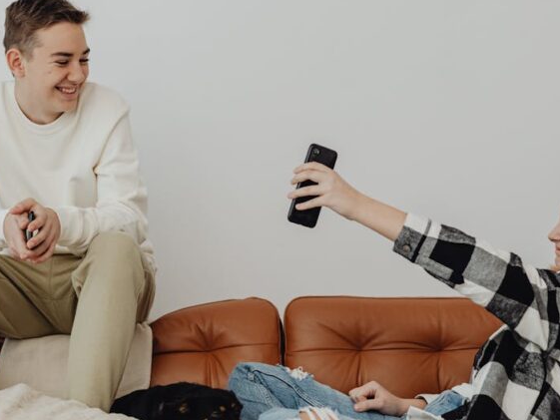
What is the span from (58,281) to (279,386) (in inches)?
24.0

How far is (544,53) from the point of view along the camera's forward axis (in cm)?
288

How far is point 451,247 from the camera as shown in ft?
5.51

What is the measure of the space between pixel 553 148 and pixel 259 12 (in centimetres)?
100

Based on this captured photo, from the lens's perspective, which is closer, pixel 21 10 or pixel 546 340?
pixel 546 340

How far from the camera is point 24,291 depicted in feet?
7.65

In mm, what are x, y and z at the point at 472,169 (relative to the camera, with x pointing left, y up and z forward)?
(-590, 125, 2885)

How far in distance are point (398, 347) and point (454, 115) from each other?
82 centimetres

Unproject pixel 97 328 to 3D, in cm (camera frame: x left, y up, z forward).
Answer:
(41, -26, 208)

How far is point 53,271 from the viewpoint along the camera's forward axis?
2302 millimetres

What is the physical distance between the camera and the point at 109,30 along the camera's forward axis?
2963mm

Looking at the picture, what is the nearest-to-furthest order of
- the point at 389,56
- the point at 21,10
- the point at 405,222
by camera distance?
1. the point at 405,222
2. the point at 21,10
3. the point at 389,56

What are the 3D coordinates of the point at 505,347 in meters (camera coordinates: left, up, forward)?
(-0.44, -0.27, 1.84)

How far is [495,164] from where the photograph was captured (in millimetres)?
2884

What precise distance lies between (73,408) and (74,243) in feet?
1.56

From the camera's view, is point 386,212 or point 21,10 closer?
point 386,212

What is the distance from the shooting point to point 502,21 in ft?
9.50

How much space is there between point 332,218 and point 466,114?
1.70ft

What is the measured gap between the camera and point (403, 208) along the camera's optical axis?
9.52 ft

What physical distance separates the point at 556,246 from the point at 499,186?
93 centimetres

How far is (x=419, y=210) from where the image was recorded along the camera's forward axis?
290cm

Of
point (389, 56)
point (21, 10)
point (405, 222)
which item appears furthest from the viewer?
point (389, 56)
